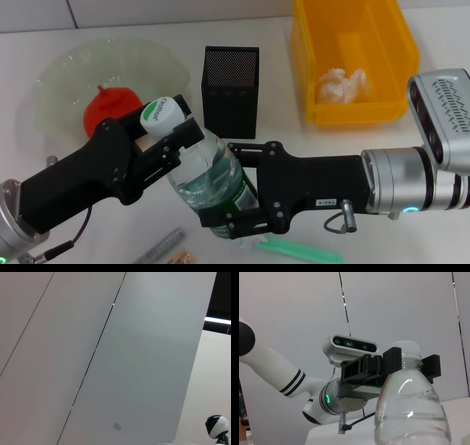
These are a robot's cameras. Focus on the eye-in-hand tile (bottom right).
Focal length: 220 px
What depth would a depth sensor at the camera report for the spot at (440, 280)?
80.3 cm
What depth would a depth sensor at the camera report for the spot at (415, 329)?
80.6 cm
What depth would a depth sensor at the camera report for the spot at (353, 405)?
33.8 cm
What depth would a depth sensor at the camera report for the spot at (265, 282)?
75.2 cm
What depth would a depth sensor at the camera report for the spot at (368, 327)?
79.6 cm
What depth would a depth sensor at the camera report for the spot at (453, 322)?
81.1 cm
